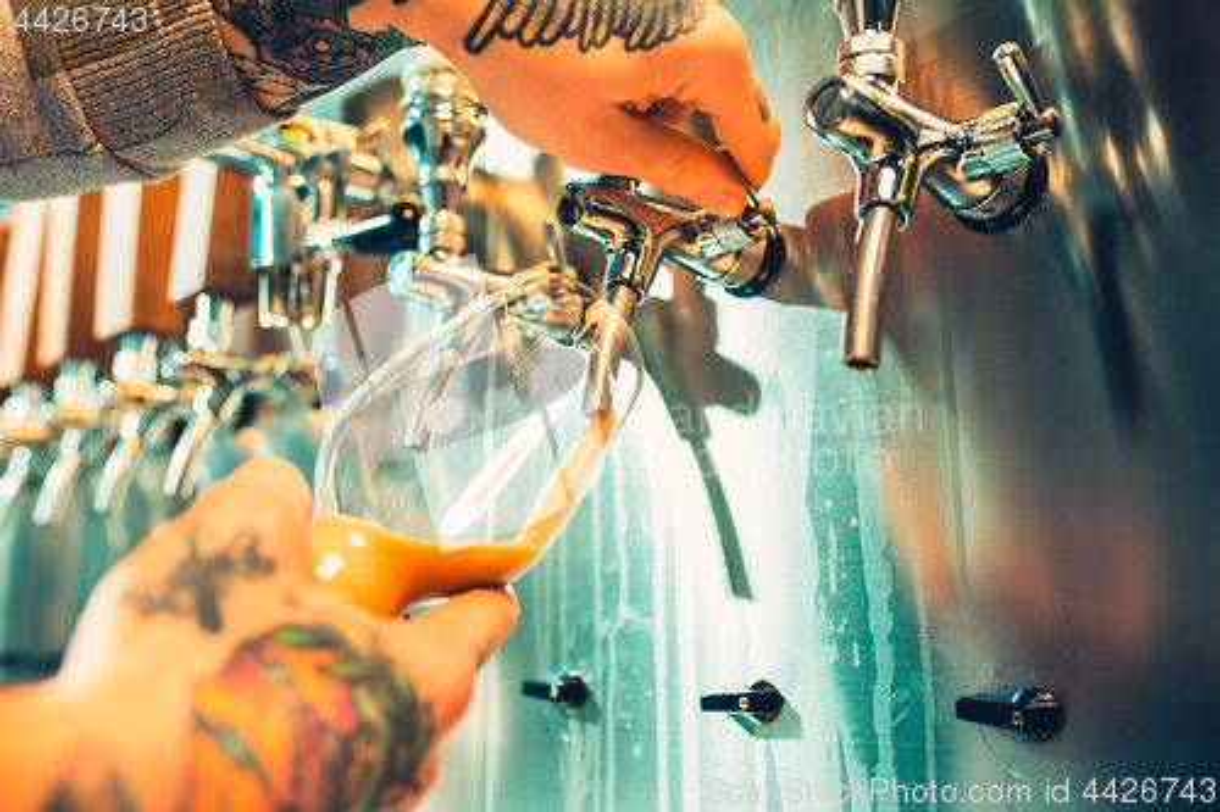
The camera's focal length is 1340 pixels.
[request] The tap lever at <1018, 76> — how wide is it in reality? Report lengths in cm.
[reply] 0.8 cm
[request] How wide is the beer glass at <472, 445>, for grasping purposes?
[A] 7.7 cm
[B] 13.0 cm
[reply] A
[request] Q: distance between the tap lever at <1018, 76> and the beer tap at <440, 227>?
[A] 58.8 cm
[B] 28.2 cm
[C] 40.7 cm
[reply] B
